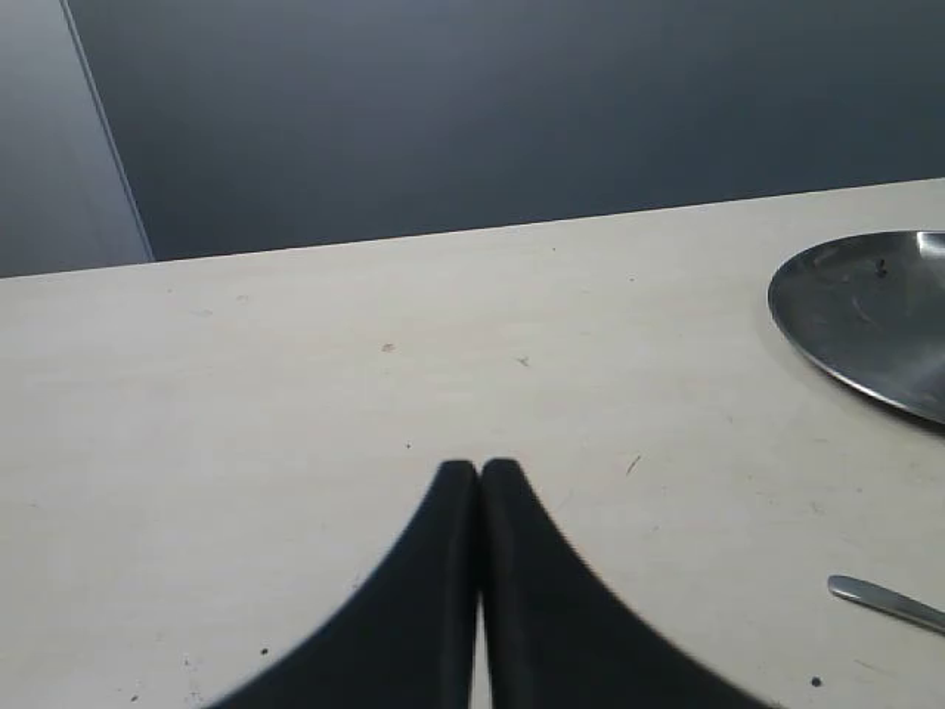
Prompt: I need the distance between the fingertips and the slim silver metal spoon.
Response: 27.1 centimetres

